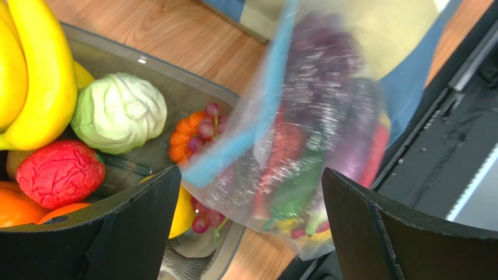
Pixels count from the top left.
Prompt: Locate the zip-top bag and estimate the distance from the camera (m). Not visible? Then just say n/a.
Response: 315,128, 0.238 m

